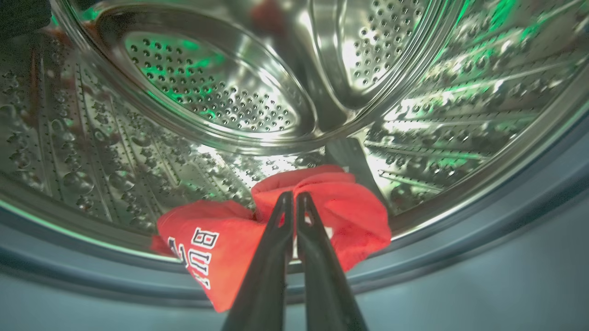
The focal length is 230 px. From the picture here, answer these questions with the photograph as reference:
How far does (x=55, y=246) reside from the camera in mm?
136

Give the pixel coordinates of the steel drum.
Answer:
(221, 92)

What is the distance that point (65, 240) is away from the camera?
140 millimetres

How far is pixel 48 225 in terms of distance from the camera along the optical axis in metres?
0.14
